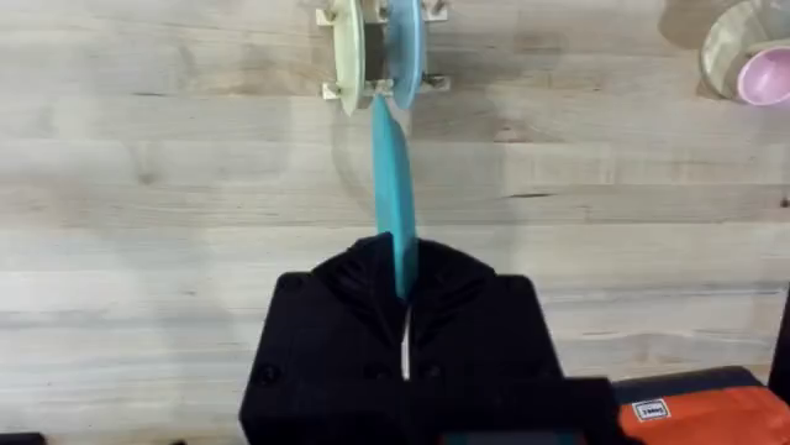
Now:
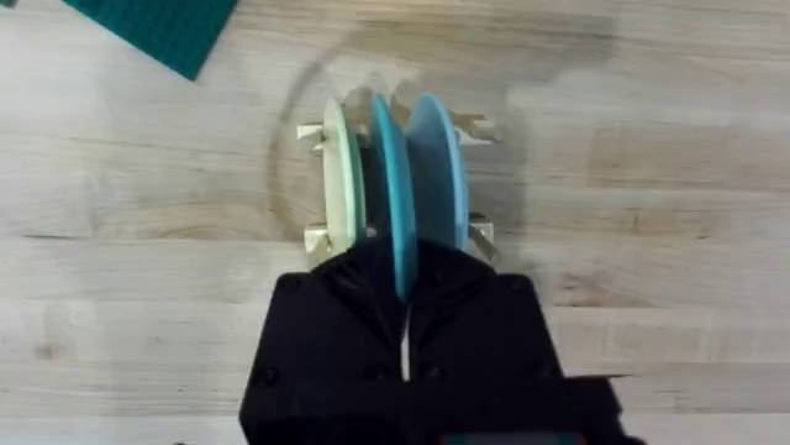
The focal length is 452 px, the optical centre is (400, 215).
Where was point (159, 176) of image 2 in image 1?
[222, 49]
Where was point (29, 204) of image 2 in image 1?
[135, 71]
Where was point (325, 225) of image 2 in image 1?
[336, 82]
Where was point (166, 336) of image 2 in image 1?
[227, 167]
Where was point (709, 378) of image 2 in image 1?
[609, 197]
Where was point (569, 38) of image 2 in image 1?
out of view
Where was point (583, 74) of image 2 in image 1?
out of view
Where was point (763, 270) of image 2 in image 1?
[641, 114]
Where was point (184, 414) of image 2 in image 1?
[241, 225]
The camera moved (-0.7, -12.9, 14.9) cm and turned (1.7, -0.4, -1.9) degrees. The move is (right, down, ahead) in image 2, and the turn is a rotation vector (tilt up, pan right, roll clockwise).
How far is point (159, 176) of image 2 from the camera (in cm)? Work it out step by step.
Match in image 1: (222, 49)
Lens distortion: small
With the camera's turn undone = (222, 49) rotated by (-1.7, 0.4, 1.9) degrees = (233, 59)
Shift in y = 59 - 176 = -117 px
Pixels from centre = 59 - 215 = -156 px
Depth = (focal length * move down - pixels from centre * move ahead) / shift = (452 * (-12.9) - (-156) * 14.9) / (-117) = (-5830.8 - (-2324.4)) / (-117) = -3506.4 / (-117) = 30.0 cm
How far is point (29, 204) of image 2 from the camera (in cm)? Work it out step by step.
Match in image 1: (135, 71)
Lens distortion: small
With the camera's turn undone = (135, 71) rotated by (-1.7, 0.4, 1.9) degrees = (146, 78)
Shift in y = 78 - 204 = -126 px
Pixels from centre = 78 - 215 = -137 px
Depth = (focal length * move down - pixels from centre * move ahead) / shift = (452 * (-12.9) - (-137) * 14.9) / (-126) = (-5830.8 - (-2041.3)) / (-126) = -3789.5 / (-126) = 30.1 cm
